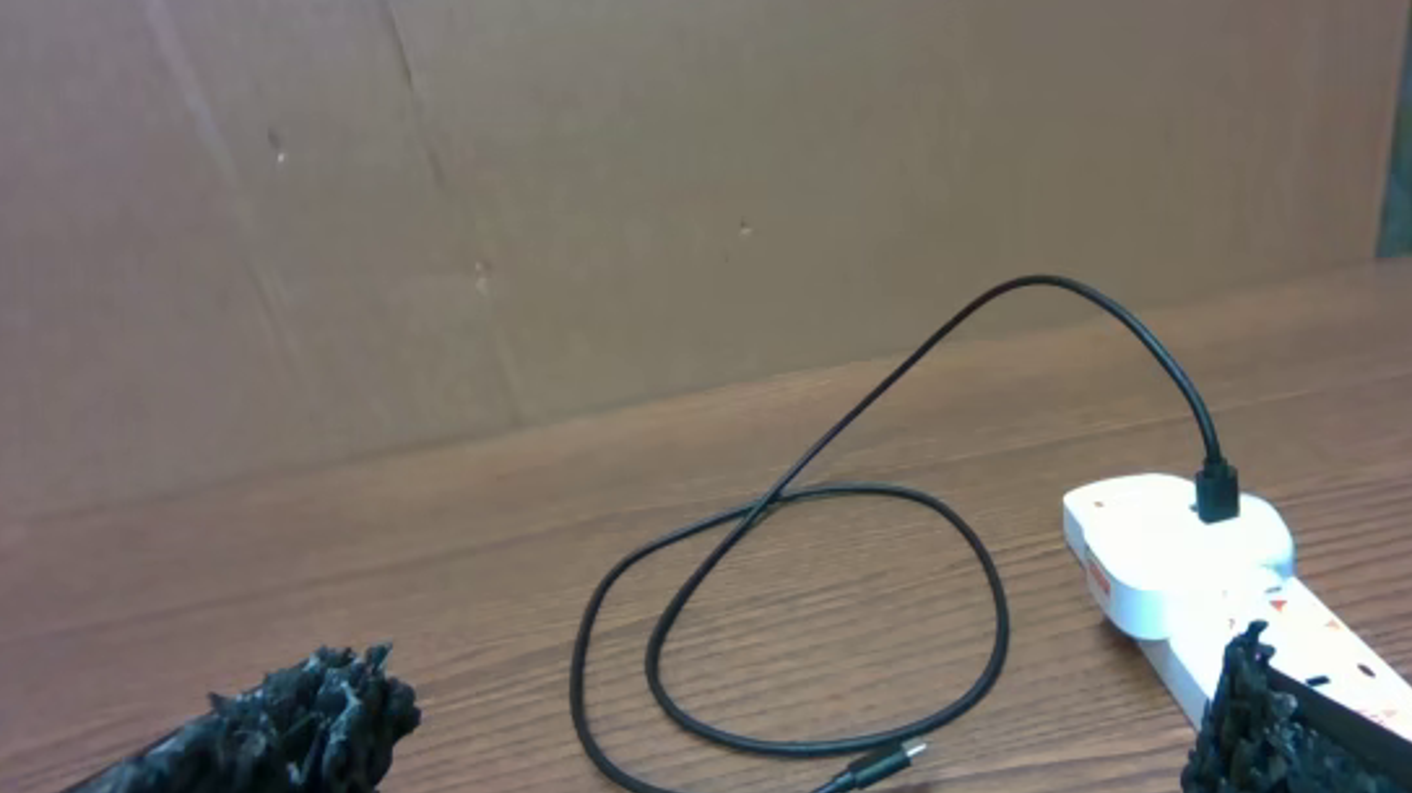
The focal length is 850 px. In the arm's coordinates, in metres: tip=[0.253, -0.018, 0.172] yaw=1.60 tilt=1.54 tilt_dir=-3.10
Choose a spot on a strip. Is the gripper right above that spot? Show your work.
Strip: pixel (1382, 687)
Going straight down, the gripper lands: below the picture
Error right in the picture ~ 0.159 m
Error up in the picture ~ 0.130 m
Picture right, in the arm's axes = (cos(yaw), sin(yaw)) = (cos(1.60), sin(1.60)) = (-0.029, 1.000)
Picture up, in the arm's axes = (-sin(yaw), cos(yaw)) = (-1.000, -0.029)
Move = error right * picture right + error up * picture up = 0.159 * (-0.029, 1.000) + 0.130 * (-1.000, -0.029) = (-0.135, 0.155) m
New position = tip + move = (0.253, -0.018) + (-0.135, 0.155) = (0.118, 0.137) m
Distance to move = sqrt((-0.135)**2 + 0.155**2) = 0.206 m
Lined up (within 0.02 m)? 0.206 >= 0.02, so no
